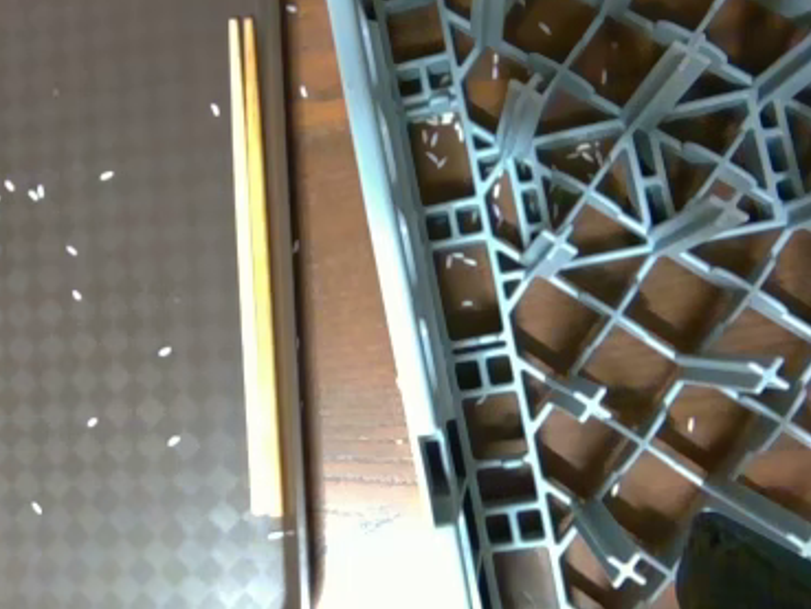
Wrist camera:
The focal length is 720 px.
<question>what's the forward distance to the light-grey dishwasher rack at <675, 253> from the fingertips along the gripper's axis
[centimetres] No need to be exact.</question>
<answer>It's 21 centimetres.</answer>
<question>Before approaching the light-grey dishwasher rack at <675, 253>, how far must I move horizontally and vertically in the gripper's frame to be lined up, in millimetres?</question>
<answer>Go 148 millimetres right and 28 millimetres down.</answer>
